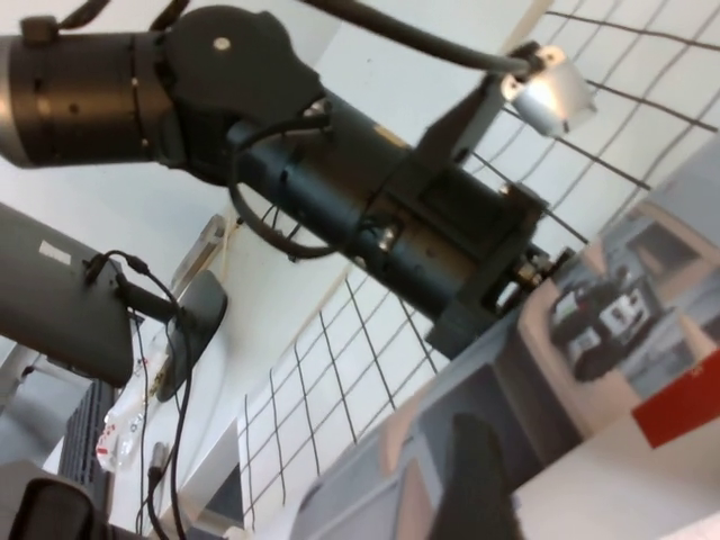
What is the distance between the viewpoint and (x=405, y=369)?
18.67 inches

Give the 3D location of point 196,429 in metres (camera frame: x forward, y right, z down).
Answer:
(0.784, -0.184, 0.165)

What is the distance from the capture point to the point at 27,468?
474 mm

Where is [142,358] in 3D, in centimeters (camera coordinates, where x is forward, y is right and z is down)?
(104.6, -32.8, 11.2)

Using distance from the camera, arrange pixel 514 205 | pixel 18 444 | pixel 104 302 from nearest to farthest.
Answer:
pixel 514 205, pixel 104 302, pixel 18 444

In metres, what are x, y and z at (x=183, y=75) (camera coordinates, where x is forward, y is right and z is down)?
(0.286, -0.072, -0.087)

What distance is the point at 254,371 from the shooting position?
2.352ft

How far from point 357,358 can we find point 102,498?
0.56 m

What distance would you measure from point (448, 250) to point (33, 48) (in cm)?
19.5

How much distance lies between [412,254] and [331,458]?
0.895ft

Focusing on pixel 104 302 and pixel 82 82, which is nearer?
pixel 82 82

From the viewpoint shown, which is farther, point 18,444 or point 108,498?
point 18,444

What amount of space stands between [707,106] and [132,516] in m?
0.74

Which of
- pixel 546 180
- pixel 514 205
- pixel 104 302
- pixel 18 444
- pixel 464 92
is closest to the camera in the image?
pixel 514 205

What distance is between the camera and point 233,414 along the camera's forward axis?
0.71m

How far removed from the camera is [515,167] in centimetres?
47.9

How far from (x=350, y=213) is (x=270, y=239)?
0.142ft

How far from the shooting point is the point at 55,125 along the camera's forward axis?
28.8 centimetres

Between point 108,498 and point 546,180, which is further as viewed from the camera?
point 108,498

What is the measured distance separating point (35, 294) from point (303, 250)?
22.34 inches

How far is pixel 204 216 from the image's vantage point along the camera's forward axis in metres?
1.21

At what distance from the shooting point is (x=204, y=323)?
0.94 m

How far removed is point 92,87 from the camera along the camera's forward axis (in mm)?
286
